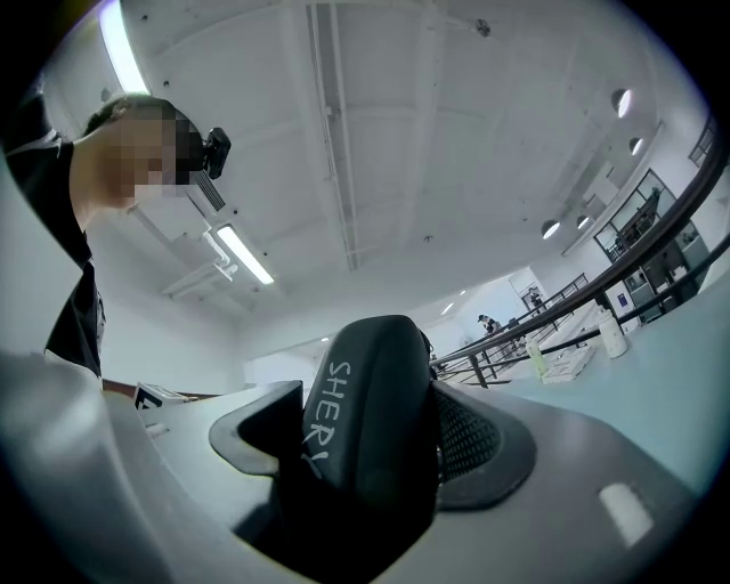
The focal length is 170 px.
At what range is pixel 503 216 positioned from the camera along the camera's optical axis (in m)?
3.753

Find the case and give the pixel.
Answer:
[363,416]

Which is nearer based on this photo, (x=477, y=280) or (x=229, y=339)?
(x=229, y=339)

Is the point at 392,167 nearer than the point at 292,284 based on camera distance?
Yes

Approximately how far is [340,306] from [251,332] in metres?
2.145

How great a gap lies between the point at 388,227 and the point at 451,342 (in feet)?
17.453

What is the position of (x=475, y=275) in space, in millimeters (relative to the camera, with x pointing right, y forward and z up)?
(2764, 3872, 554)

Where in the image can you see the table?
[684, 394]

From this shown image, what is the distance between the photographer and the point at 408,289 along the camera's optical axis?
378.0cm

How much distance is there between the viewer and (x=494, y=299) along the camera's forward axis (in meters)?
5.872

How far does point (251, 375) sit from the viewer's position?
316.4cm

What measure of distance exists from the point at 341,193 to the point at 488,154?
2907 mm

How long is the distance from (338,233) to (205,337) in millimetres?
3161

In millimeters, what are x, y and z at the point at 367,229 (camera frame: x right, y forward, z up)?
(71, 3300, 1348)

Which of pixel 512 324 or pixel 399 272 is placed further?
pixel 512 324

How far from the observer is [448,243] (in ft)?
13.291

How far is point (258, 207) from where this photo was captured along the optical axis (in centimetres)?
205.0

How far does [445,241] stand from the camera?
13.337ft

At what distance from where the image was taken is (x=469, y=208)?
11.140 feet
